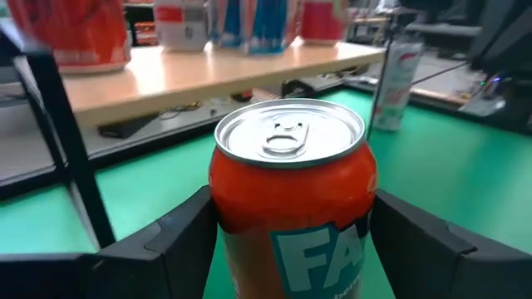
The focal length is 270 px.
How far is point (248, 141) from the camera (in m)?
0.089
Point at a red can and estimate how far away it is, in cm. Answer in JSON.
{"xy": [293, 175], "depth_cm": 7.6}
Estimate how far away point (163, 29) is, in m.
0.300
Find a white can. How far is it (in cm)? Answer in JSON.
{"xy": [179, 15], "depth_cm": 29.2}
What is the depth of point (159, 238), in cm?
6.4
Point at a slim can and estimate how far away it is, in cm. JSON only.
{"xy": [324, 25], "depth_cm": 37.6}
